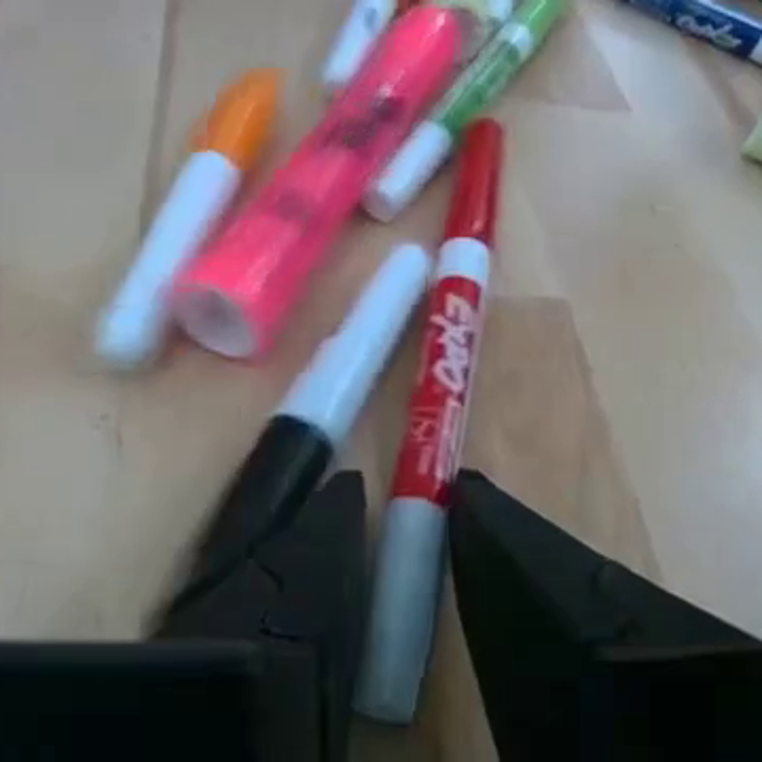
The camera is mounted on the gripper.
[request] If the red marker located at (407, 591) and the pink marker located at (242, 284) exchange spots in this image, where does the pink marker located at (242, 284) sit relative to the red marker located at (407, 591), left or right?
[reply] right
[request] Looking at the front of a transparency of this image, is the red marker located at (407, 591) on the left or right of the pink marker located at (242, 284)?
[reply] right
